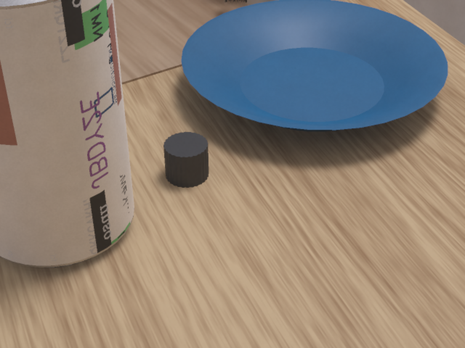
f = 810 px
What's the distance from my viewpoint to the plate at <314, 64> (centimeters)? 45 centimeters
Estimate the true distance between the cap at <186, 159> and pixel <191, 228>. Give it in centimeters. 3 centimeters
Roughly how far is pixel <151, 156> from the plate at <314, 64> in the actual scene (centimeters)? 12 centimeters
Estimate the camera's range to the cap at <186, 159>. Give it in centimeters. 36 centimeters
Is pixel <290, 216> further away from the camera than pixel <227, 59>? No
closest to cam between pixel <199, 21> and pixel <151, 156>? Pixel <151, 156>
Distance from pixel <359, 67> to pixel <227, 59> (centimeters)? 7 centimeters
Work out how far pixel <199, 21> is from pixel <94, 62>. Give it in centimeters. 23 centimeters
